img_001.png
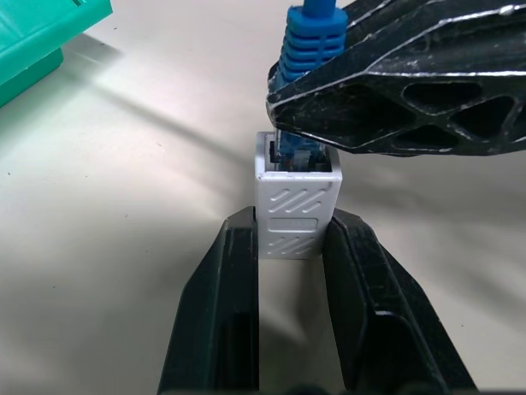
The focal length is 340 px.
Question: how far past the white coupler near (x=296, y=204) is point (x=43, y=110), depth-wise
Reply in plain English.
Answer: Looks like 5.2 cm.

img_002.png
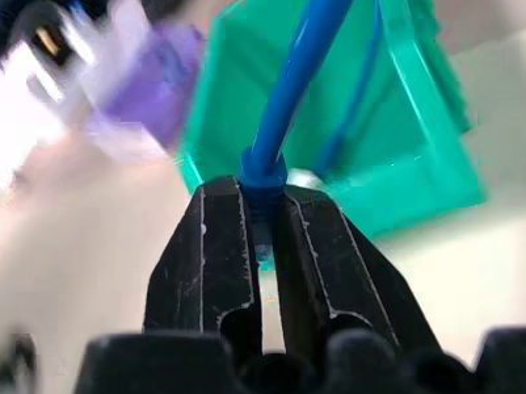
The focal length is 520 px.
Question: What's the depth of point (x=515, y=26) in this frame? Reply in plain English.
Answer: It's about 26.4 cm away.

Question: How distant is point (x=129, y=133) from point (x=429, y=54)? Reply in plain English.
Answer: About 28.0 cm, straight-line.

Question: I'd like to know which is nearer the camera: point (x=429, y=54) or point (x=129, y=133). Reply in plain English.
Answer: Pretty sure it's point (x=429, y=54).

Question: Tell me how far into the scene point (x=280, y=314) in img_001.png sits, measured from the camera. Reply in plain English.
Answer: Close to 9.0 cm.

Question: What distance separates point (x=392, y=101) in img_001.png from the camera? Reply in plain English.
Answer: Point (x=392, y=101) in img_001.png sits about 6.4 cm away.

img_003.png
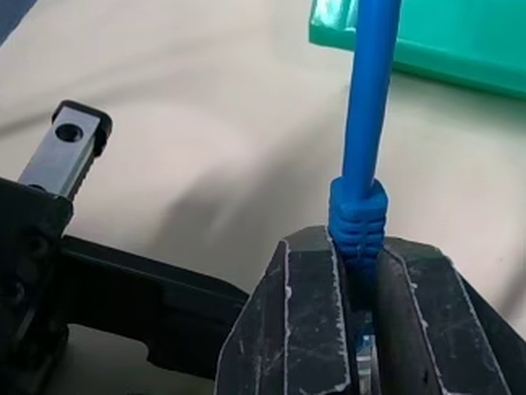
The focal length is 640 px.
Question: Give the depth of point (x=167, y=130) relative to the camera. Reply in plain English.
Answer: The depth is 19.9 cm.

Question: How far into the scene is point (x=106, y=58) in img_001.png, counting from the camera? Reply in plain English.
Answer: About 15.7 cm from the camera.

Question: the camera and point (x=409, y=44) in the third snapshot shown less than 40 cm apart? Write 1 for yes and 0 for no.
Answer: 1

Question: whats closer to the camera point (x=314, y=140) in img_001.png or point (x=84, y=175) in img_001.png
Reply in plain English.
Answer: Point (x=314, y=140) in img_001.png is in front.

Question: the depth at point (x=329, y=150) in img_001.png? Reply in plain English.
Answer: It's 8.0 cm away.

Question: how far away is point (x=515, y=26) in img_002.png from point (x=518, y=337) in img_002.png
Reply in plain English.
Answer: Close to 24.3 cm.

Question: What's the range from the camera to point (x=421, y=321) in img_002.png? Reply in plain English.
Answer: Estimated at 7.1 cm.

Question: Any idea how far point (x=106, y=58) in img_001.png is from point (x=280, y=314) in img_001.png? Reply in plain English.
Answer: Roughly 14.2 cm in a straight line.

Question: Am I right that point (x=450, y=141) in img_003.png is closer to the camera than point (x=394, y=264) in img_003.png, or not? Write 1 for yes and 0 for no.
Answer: 0

